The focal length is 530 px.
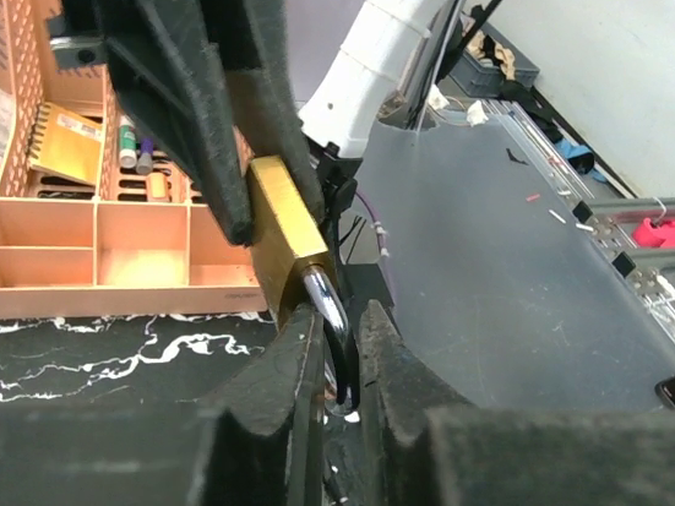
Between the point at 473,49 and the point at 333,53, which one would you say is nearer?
the point at 333,53

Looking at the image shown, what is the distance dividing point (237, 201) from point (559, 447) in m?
0.131

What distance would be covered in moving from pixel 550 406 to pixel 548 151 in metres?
0.532

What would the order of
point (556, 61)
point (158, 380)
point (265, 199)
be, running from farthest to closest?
point (556, 61) → point (158, 380) → point (265, 199)

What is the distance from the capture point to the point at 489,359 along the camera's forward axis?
58.7 centimetres

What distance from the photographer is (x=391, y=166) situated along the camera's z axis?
0.784 meters

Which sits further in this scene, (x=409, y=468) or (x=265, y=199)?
(x=265, y=199)

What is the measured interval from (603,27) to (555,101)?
1.345 ft

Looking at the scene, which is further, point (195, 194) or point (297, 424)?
point (195, 194)

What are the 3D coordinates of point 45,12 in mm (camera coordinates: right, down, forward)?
(-319, -263, 576)

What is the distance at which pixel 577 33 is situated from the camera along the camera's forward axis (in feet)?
8.185

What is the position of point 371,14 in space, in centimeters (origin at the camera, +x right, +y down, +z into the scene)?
(3.1, -21.1, 46.2)

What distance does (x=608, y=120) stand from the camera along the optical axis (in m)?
2.437

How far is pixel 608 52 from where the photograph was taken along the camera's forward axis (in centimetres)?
237.8

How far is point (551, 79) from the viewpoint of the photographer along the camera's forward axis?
2.671 m

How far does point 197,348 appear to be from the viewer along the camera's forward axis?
0.505 meters

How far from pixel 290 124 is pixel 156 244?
404 millimetres

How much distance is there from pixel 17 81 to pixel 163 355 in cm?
30.6

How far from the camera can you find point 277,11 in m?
0.151

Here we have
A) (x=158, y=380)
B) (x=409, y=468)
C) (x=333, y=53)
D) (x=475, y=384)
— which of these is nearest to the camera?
(x=409, y=468)

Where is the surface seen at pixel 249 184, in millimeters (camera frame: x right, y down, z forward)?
(-25, -20, 154)

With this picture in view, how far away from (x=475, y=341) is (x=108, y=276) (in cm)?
39.3

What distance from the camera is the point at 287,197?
14.3 cm
